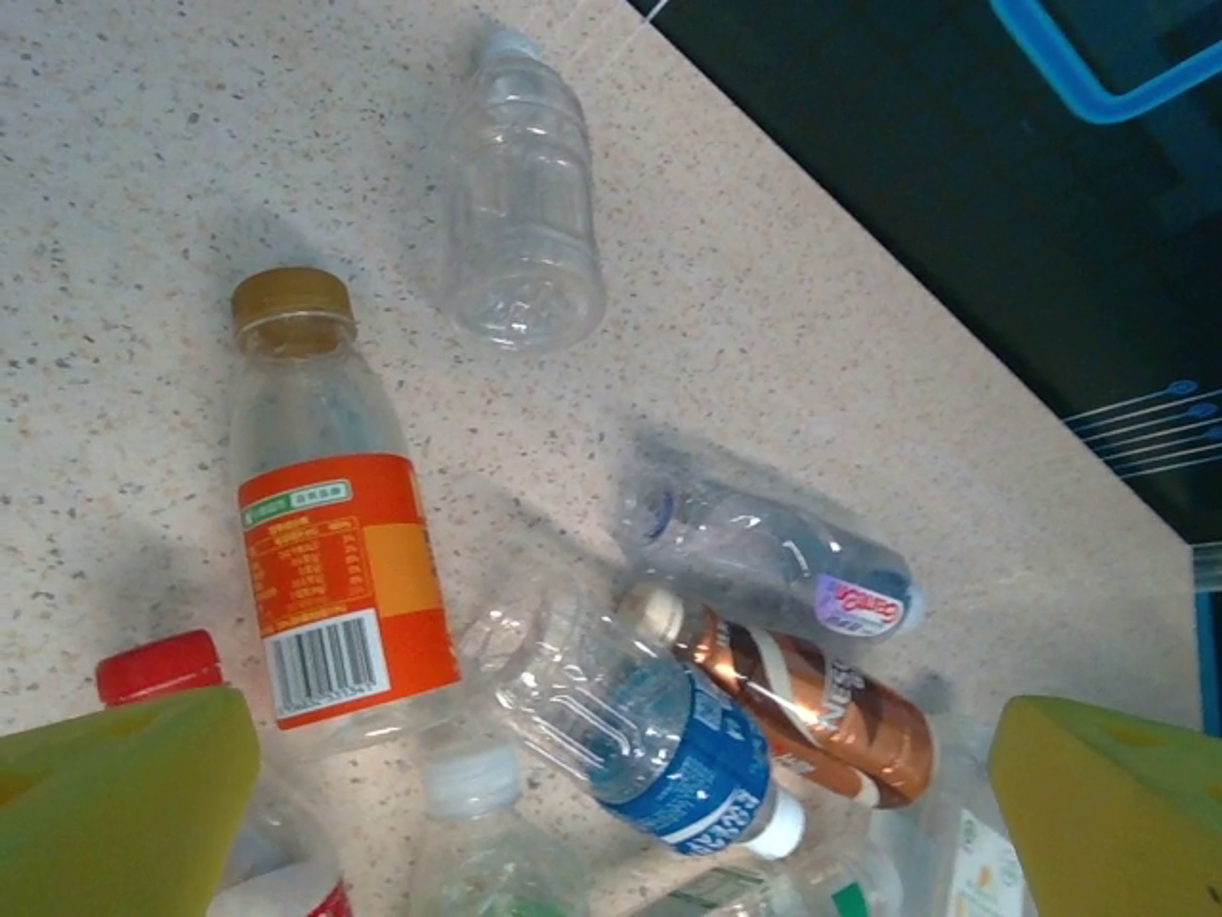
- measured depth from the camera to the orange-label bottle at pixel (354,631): 21.4 centimeters
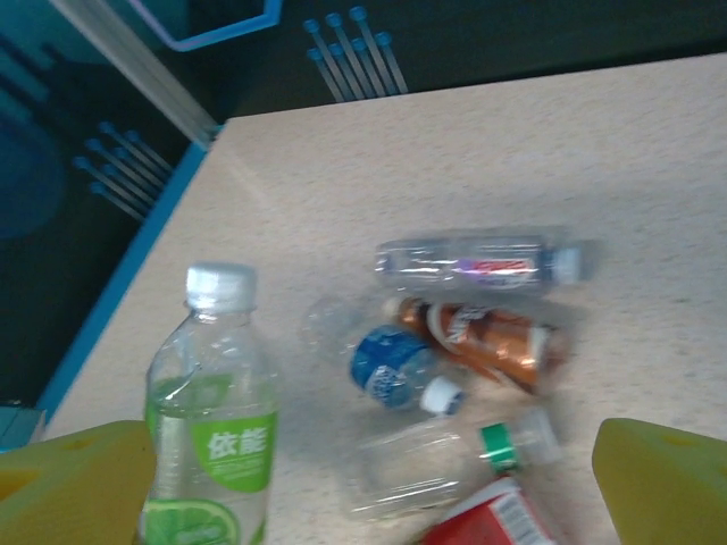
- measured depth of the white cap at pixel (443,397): 34.9 centimeters
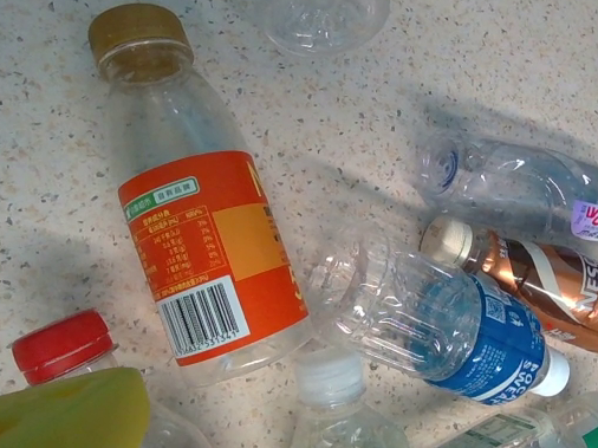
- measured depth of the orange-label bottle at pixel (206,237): 17.3 centimeters
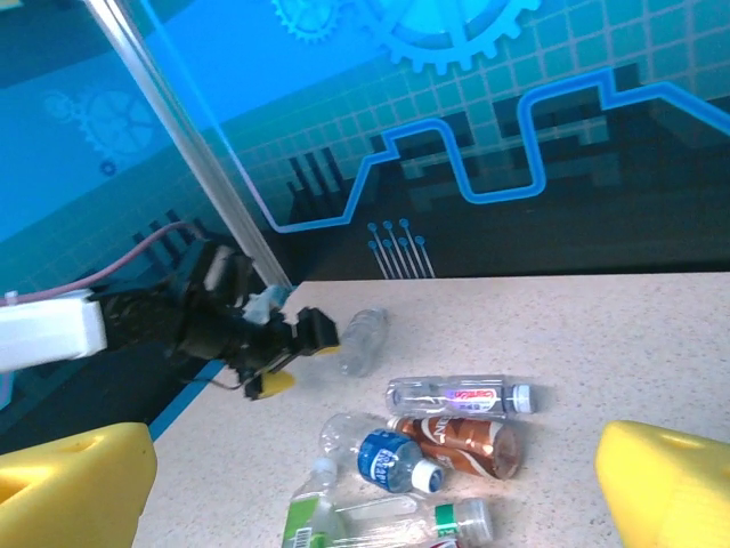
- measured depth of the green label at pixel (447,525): 41.4 centimeters
